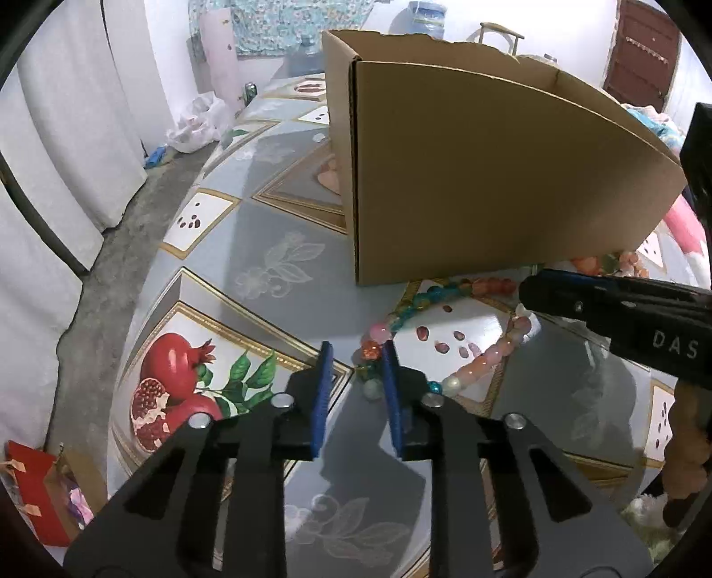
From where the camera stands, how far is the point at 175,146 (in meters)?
1.076

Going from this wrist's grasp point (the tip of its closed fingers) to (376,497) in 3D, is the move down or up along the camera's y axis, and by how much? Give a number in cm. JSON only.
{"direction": "down", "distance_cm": 6.0}

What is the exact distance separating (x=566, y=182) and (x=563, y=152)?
2.1 cm

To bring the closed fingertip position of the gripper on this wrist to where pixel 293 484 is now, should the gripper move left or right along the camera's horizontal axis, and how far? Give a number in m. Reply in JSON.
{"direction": "left", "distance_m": 0.029}

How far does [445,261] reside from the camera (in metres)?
0.140

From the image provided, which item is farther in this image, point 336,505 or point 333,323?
point 333,323

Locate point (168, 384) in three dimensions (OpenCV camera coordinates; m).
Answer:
(-0.105, 0.056, 0.118)

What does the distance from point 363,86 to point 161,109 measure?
169.4 centimetres

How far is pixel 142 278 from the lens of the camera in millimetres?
717

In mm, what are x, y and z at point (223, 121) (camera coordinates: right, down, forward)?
(-759, -918, 1211)

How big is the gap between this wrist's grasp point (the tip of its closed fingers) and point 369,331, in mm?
15

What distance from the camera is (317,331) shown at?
0.139 metres

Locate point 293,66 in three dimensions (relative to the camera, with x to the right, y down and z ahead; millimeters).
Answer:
(-422, -1438, 1344)

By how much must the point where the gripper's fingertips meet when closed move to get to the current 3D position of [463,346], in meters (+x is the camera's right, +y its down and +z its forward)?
(0.055, -0.002, 0.002)

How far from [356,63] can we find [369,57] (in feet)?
0.716

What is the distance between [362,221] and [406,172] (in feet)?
0.093

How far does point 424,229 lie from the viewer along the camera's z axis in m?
0.116

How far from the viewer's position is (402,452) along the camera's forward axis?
6.7 cm

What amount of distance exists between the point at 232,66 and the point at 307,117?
164.8 cm

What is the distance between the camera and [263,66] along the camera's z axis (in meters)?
1.348

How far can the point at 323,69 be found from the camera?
138.8 cm

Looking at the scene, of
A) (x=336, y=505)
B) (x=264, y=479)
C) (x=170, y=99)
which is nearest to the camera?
(x=264, y=479)

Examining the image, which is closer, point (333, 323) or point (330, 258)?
point (333, 323)

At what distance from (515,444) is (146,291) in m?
0.224

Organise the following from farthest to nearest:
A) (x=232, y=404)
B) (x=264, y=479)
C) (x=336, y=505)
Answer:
1. (x=232, y=404)
2. (x=336, y=505)
3. (x=264, y=479)

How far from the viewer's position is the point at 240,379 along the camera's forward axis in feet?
0.405

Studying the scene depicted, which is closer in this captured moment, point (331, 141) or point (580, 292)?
point (580, 292)
